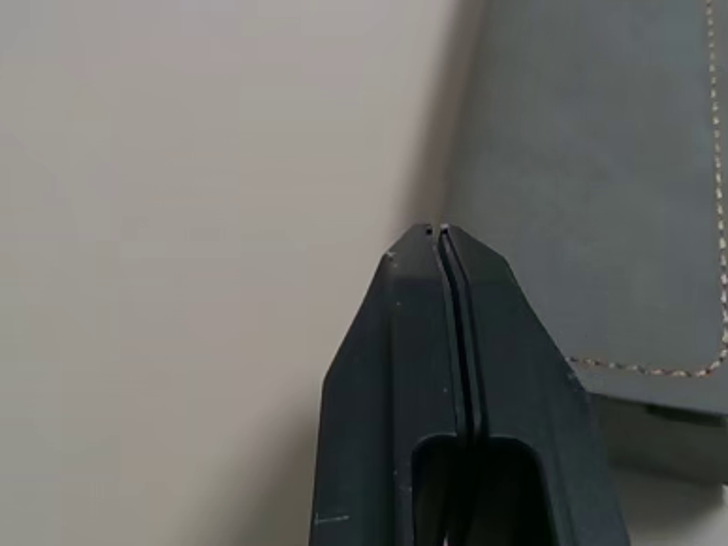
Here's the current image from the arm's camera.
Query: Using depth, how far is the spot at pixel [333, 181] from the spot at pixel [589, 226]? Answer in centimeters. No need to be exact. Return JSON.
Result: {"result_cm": 7}
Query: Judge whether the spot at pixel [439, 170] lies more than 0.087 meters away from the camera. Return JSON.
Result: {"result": true}
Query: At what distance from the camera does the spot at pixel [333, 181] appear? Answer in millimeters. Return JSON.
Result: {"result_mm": 181}
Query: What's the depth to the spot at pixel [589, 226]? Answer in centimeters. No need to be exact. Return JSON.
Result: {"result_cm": 13}
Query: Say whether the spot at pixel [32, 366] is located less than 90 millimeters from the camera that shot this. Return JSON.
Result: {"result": false}
